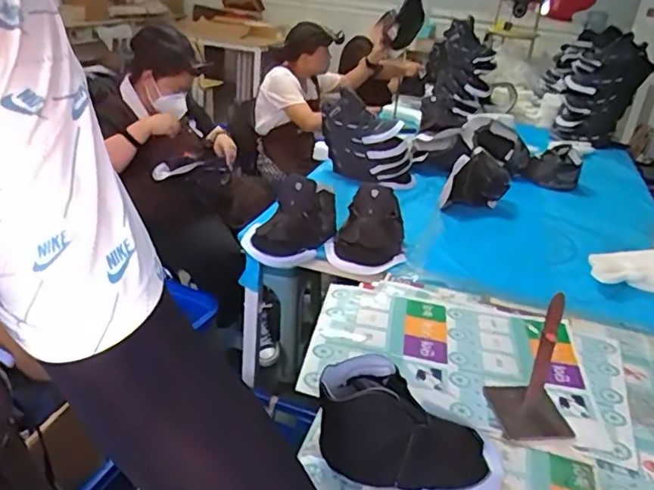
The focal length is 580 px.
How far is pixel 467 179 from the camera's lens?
77.54 inches

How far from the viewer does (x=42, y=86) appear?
289mm

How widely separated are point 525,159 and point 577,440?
151.0 cm

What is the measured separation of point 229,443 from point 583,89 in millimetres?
2733

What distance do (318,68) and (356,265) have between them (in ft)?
5.584

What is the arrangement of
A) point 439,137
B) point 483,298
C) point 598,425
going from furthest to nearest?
point 439,137, point 483,298, point 598,425

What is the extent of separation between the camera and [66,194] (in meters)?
0.303

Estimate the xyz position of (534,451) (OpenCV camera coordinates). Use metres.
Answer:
(0.337, 0.336, 0.945)

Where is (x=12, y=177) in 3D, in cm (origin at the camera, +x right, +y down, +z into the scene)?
(-15.6, -3.4, 28.8)

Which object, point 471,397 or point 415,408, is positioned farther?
point 471,397

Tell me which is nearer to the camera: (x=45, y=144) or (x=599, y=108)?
(x=45, y=144)

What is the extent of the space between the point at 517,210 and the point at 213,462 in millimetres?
1608

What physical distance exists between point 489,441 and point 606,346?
445 millimetres

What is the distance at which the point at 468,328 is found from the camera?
4.069 feet

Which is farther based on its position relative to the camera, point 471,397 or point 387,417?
point 471,397

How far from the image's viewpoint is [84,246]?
30.7cm

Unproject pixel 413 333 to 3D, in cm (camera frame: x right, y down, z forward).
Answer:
(17.9, 18.4, 120.5)

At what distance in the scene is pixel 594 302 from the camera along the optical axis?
138.6 centimetres

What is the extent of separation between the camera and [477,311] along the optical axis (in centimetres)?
133.5

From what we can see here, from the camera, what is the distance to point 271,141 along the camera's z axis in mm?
2759

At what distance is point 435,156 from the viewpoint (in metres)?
2.065

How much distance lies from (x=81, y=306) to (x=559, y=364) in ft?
3.397

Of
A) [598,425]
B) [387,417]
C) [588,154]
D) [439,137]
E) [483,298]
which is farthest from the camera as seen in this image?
[588,154]
